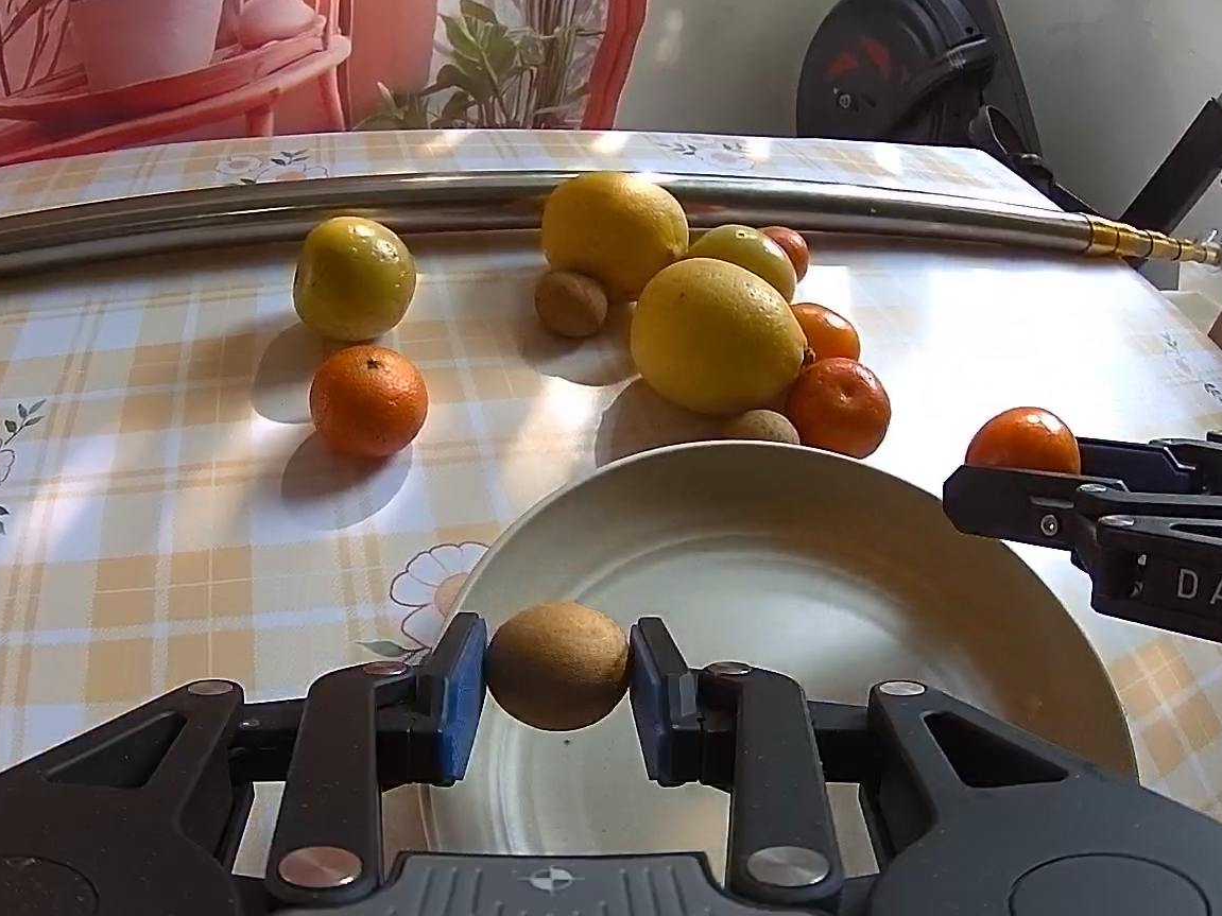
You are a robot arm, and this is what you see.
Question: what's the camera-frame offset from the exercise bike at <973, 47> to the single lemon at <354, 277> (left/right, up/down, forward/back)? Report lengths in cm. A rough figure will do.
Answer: Left: 71 centimeters, then down: 55 centimeters, then back: 71 centimeters.

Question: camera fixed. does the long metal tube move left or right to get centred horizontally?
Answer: Right.

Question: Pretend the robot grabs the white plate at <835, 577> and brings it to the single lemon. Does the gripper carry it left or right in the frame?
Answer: Left.

